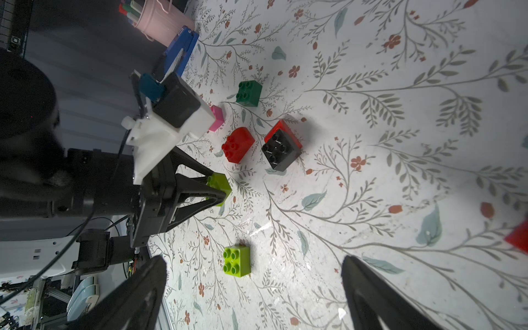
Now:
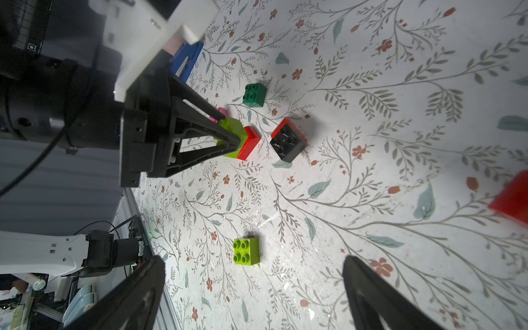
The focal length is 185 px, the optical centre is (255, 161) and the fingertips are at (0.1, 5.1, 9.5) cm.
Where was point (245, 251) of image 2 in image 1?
[235, 262]
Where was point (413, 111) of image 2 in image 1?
[421, 120]
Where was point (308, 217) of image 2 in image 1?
[301, 231]
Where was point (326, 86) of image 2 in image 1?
[324, 87]
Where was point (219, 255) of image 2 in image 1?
[210, 261]
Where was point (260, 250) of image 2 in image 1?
[251, 260]
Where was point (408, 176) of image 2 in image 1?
[412, 195]
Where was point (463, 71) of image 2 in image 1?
[483, 75]
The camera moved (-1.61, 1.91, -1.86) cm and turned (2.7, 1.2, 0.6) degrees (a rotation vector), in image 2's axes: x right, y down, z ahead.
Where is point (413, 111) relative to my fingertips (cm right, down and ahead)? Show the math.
Match in image 1: (421, 120)
Lens distortion: small
Without the rotation = (421, 120) rotated by (-2.7, -1.2, -0.6) degrees = (412, 128)
Disparity in y = 128 - 111 = 17 px
Pixels from centre = 128 - 161 = -33 px
Depth = (focal length * move down - pixels from centre * move ahead) / disparity = (185 * 1.91 - (-33) * (-1.86)) / 17 = (353.35 - 61.38) / 17 = 291.97 / 17 = 17.2 cm
Right of the camera: about 14.7 cm
Down from the camera: about -4.4 cm
Offset = (right, down, depth) - fingertips = (14.7, -4.4, 17.2) - (0.1, 5.1, 9.5) = (14.6, -9.5, 7.7) cm
Would the fingertips close on that exact spot? no
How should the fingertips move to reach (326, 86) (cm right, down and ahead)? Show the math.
Match in image 1: (324, 87)
Lens distortion: small, but non-square pixels can throw off triangulation
Depth: about 24.4 cm
Right of the camera: about 9.3 cm
Down from the camera: about -9.2 cm
Offset = (right, down, depth) - fingertips = (9.3, -9.2, 24.4) - (0.1, 5.1, 9.5) = (9.2, -14.3, 14.9) cm
Would the fingertips close on that exact spot? no
